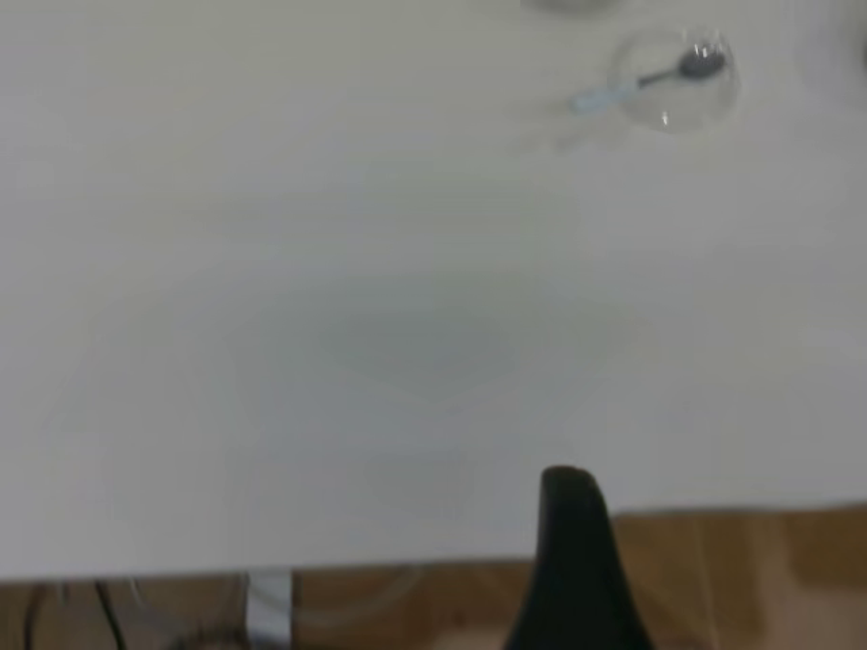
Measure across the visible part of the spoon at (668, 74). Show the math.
Physical span ~ 11.3 cm
Opposite edges: (578, 113), (723, 52)
Span in the image = sqrt((723 - 578)**2 + (113 - 52)**2) = 157 px
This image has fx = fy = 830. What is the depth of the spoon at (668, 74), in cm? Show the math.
Depth = focal length * physical span / span in the image = 830 * 11.3 / 157 = 59.7 cm
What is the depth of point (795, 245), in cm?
53.6
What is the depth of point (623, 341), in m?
0.51
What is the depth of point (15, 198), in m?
0.54
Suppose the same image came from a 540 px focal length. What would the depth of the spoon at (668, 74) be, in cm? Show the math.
Depth = focal length * physical span / span in the image = 540 * 11.3 / 157 = 38.9 cm
